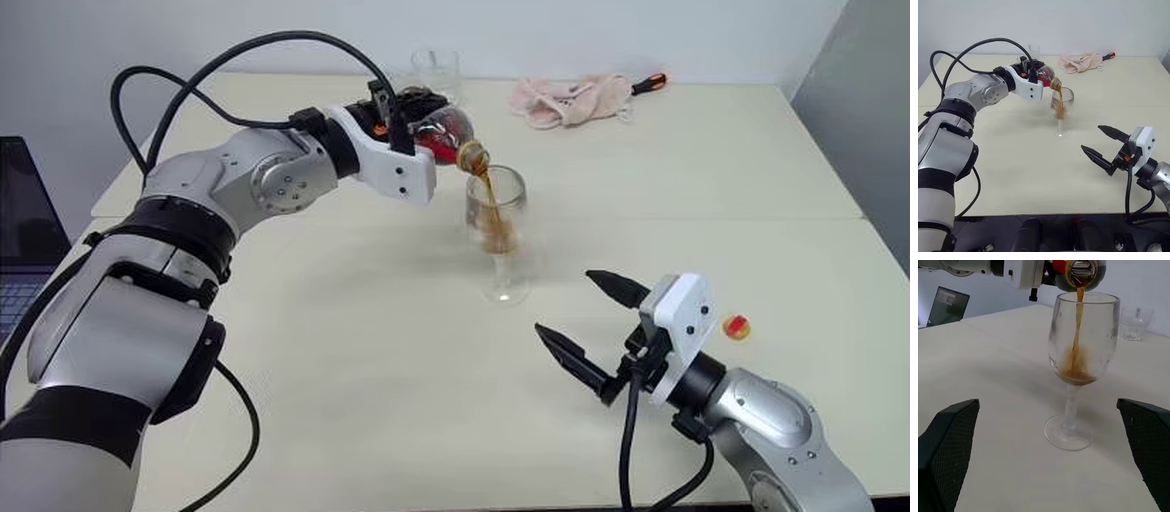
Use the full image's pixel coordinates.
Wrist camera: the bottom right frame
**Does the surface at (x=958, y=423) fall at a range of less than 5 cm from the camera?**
no

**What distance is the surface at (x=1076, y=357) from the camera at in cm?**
Estimated at 19.9 cm.

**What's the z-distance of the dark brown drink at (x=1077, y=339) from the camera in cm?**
The camera is 18.9 cm from the dark brown drink at (x=1077, y=339).

